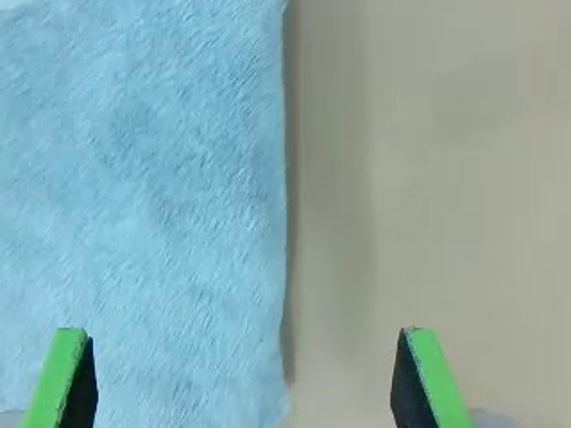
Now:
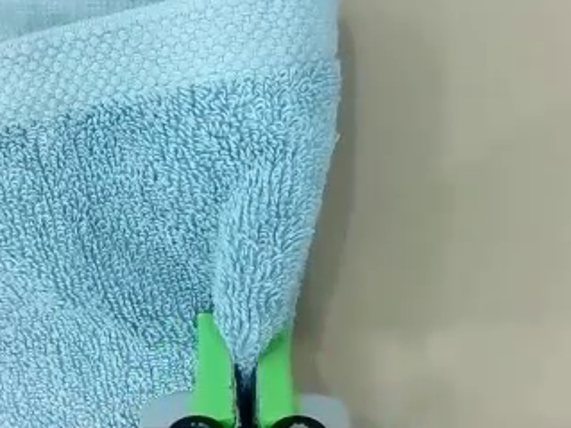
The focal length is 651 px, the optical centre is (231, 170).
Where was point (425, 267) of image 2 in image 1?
[351, 107]
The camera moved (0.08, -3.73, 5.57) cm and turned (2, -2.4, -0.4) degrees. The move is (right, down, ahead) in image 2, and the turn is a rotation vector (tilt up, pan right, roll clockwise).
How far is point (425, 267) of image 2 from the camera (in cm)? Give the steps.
In image 1: (351, 107)
Lens distortion: too large to triangulate
Depth ≈ 15.6 cm
